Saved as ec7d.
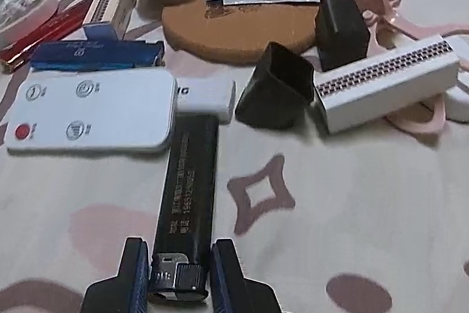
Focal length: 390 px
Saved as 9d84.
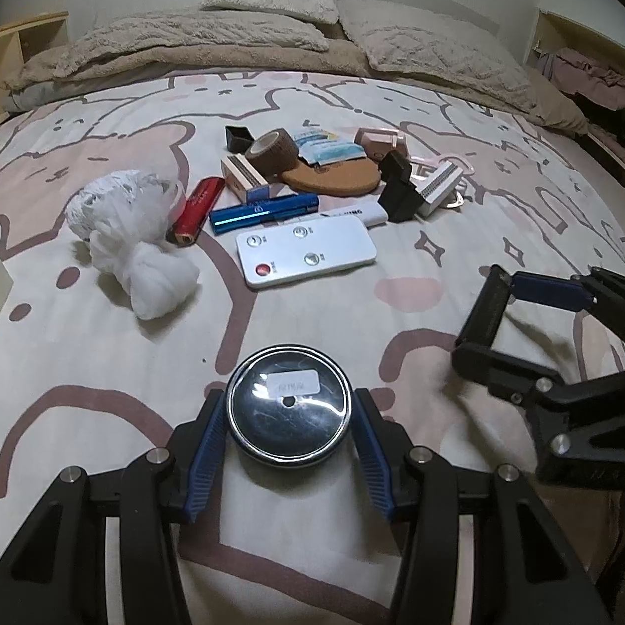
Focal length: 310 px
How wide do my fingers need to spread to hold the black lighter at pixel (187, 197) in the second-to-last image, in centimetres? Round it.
2 centimetres

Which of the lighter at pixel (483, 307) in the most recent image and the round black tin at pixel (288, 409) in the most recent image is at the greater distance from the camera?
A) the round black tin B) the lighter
B

